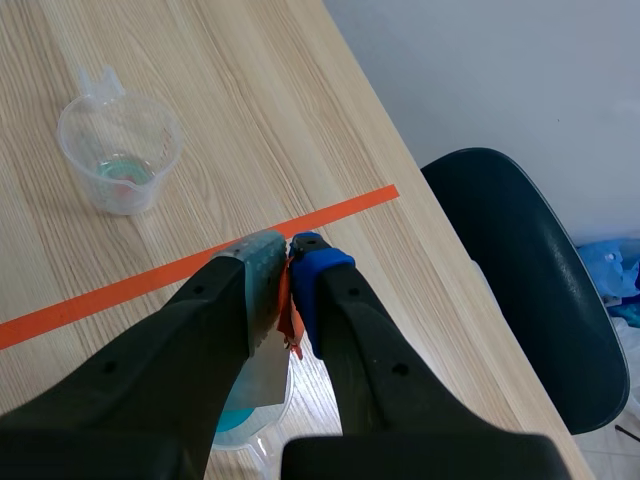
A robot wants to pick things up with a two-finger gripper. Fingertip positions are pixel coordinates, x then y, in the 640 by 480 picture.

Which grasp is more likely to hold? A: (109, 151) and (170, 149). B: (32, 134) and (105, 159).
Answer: B

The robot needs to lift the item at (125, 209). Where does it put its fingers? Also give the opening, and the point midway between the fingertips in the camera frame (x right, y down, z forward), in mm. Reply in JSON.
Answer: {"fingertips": [[48, 144], [90, 147]], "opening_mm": 30, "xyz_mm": [-216, -77, 326]}

